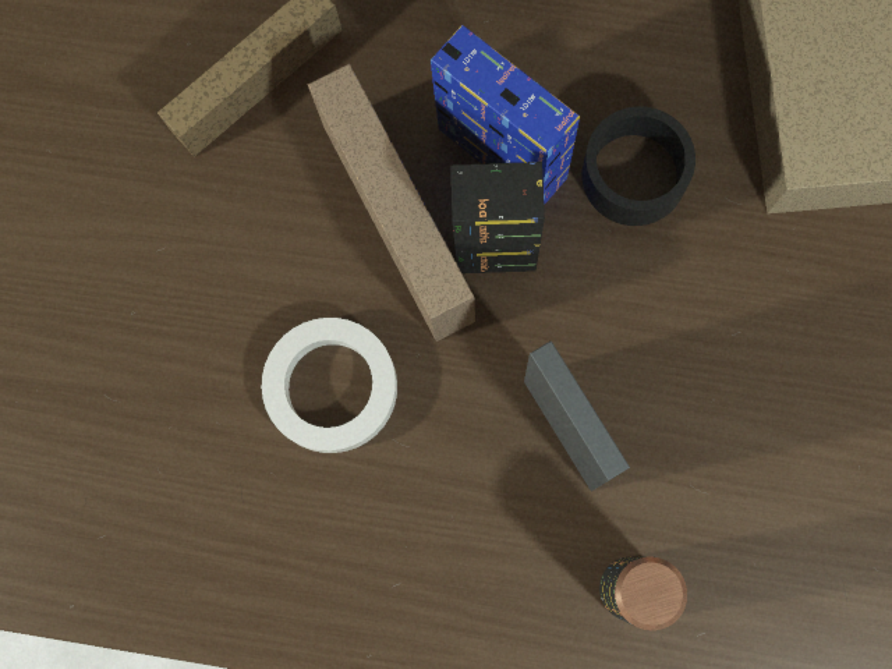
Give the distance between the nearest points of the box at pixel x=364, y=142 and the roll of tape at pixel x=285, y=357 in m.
0.042 m.
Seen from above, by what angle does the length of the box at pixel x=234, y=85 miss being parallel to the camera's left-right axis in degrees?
42 degrees.
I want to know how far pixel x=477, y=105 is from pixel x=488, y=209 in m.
0.100 m.
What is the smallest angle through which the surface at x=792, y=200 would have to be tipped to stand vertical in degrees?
0 degrees.
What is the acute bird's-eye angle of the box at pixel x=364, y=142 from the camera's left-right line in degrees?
63 degrees.
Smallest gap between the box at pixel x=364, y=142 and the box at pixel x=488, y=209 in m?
0.006 m.
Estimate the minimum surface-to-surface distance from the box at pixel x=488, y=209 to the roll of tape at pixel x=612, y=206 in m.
0.053 m.
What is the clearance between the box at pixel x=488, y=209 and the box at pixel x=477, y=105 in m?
0.012 m.
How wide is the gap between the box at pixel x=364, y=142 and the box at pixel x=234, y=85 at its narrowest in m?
0.060 m.
